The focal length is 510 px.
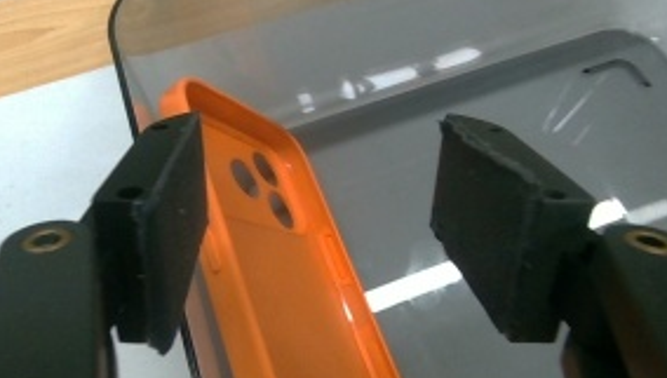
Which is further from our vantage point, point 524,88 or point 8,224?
point 524,88

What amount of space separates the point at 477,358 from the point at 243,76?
159 mm

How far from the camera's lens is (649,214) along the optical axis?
21.5cm

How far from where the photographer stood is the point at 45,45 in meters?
0.280

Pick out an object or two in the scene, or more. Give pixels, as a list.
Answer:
- case (306, 306)

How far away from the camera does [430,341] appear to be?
0.189 meters

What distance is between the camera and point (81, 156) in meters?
0.224

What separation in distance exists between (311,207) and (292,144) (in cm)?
2.8

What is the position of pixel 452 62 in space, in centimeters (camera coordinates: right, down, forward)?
(5.5, -6.0, 24.8)

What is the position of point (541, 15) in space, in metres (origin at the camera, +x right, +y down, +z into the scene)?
(0.101, -0.085, 0.262)

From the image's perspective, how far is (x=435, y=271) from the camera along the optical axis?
0.201m

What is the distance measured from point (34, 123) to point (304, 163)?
0.134m

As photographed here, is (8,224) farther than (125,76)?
Yes

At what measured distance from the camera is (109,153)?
8.84 inches

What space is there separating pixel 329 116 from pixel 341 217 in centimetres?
5.0

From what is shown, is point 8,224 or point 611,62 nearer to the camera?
point 8,224

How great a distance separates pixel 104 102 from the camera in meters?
0.238

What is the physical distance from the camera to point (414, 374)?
0.602ft
